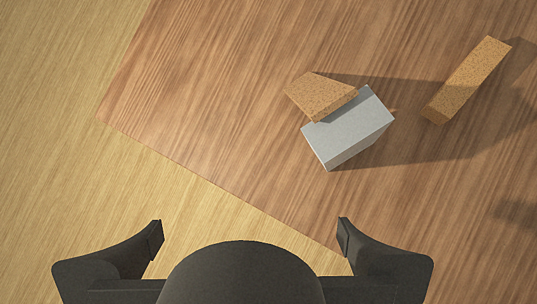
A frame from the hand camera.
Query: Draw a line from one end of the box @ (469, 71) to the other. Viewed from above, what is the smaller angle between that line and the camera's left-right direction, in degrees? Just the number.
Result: 49
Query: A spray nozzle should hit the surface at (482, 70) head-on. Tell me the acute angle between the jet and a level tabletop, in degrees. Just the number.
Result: 90
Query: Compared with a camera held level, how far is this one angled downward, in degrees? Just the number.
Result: 73
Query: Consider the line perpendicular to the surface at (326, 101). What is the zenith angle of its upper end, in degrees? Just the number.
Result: 52
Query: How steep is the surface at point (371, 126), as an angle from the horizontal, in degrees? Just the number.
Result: 0
